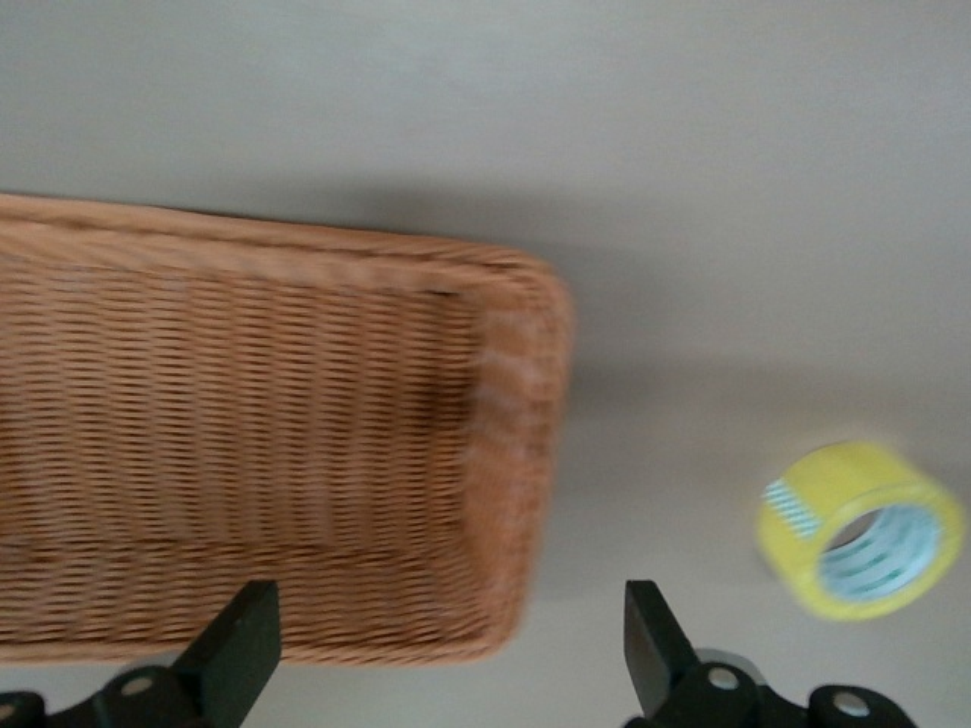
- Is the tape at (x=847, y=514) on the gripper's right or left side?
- Right.
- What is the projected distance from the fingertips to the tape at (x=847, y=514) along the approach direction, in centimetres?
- 17.6 centimetres.
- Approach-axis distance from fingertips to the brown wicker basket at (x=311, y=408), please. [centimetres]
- 16.8 centimetres.
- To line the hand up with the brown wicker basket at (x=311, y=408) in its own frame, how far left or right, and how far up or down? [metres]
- 0.090 metres left; 0.026 metres up.
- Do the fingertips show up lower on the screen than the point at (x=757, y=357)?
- Yes.
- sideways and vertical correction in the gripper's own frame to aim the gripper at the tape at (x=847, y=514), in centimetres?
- 22.0 centimetres right; 3.8 centimetres down.
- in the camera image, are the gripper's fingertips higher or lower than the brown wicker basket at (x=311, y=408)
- Lower.
